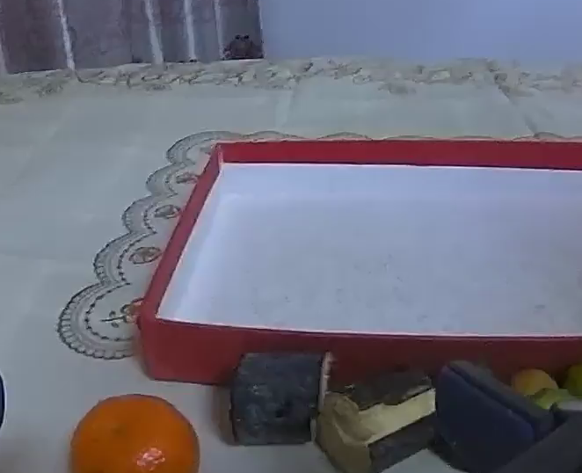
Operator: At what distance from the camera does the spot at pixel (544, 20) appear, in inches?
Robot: 44.5 in
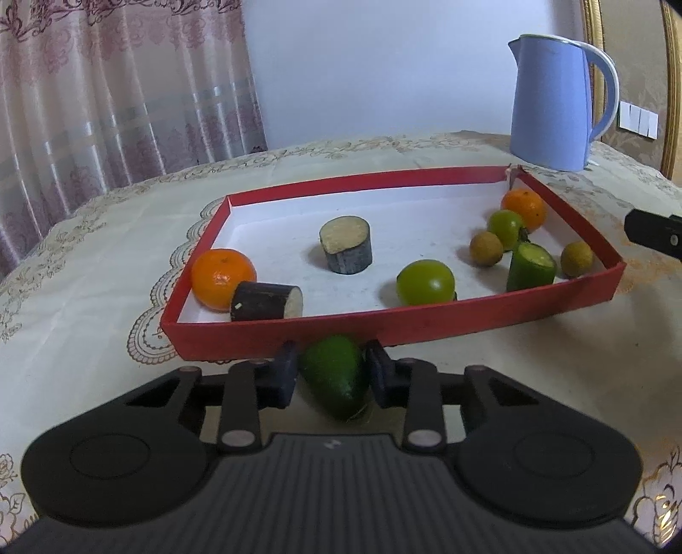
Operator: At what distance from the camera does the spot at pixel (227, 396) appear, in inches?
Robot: 3.0 in
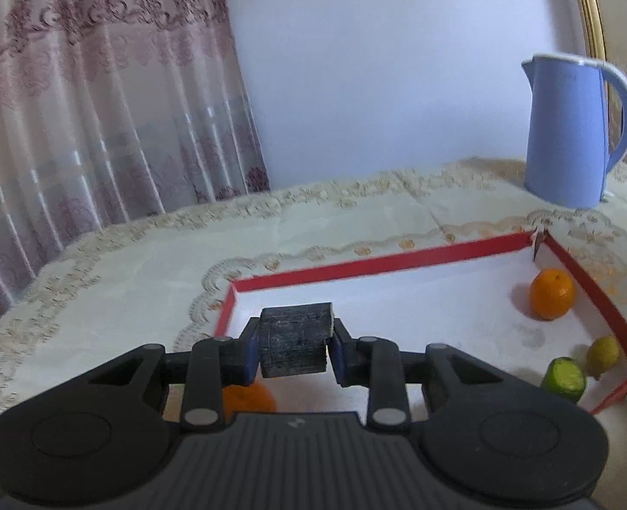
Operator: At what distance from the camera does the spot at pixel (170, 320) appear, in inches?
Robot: 12.1 in
